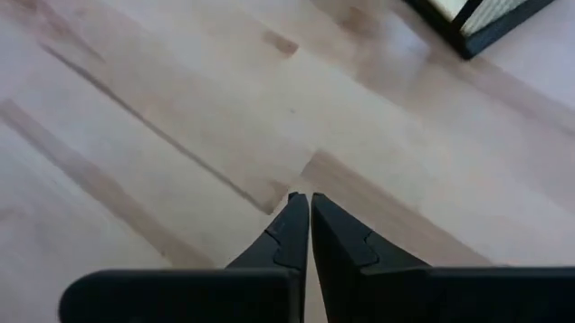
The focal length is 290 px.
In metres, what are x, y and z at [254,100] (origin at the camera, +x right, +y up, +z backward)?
(-0.018, 0.033, -0.160)

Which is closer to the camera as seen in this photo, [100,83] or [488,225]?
[488,225]

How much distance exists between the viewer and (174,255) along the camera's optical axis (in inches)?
5.37

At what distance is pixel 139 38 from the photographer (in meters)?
0.171

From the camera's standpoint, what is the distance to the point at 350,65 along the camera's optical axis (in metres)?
0.167

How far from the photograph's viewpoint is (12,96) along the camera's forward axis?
0.525ft

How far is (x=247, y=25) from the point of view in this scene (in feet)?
0.570

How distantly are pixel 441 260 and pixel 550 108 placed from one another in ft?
0.353

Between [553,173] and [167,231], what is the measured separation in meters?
0.196

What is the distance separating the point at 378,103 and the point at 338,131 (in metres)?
0.028

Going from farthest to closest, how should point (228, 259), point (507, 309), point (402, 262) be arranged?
point (228, 259), point (402, 262), point (507, 309)

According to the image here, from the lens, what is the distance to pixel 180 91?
161 millimetres

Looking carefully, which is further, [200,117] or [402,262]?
[200,117]

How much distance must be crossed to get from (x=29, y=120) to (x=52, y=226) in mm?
61

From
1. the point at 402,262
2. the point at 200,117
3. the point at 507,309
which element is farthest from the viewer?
the point at 200,117

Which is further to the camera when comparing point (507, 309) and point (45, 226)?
point (45, 226)

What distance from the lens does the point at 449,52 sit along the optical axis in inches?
6.70

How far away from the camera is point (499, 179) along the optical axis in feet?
0.488

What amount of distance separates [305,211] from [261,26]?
0.422 feet

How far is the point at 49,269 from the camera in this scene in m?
0.134

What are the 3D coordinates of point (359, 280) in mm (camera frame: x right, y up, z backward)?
(15, -25, -60)

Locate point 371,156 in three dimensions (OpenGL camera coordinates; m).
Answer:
(0.043, 0.003, -0.151)
